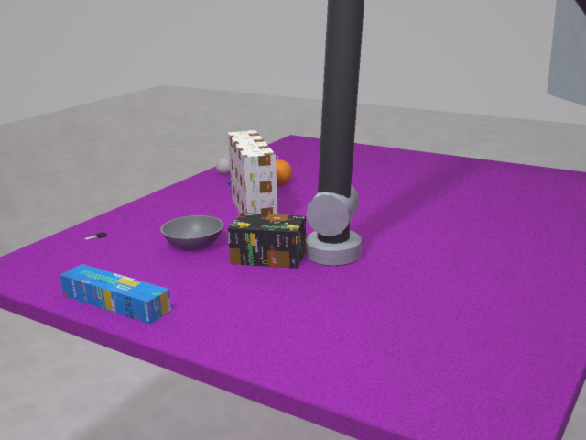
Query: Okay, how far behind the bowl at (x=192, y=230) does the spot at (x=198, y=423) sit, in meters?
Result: It's 0.72 m farther away.
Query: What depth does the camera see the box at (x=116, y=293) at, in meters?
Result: About 1.04 m.
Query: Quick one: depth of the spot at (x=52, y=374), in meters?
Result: 2.32 m or so.
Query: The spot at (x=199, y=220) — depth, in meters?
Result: Around 1.33 m.
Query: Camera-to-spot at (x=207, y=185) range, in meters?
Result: Estimated at 1.63 m.
